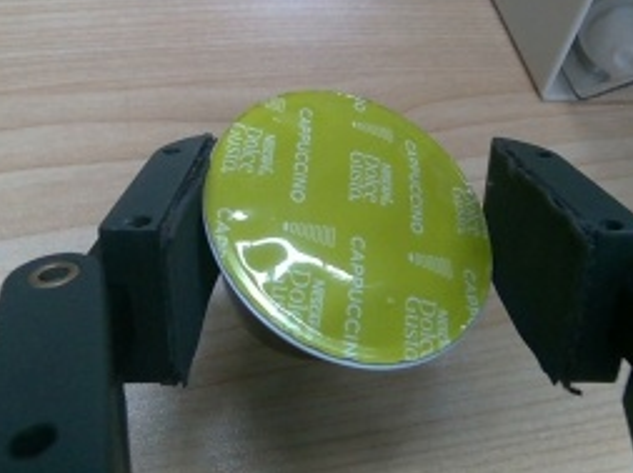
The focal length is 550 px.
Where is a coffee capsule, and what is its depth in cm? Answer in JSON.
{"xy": [351, 201], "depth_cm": 8.2}
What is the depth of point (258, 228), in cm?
7.6
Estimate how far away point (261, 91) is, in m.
0.163
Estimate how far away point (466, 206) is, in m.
0.090
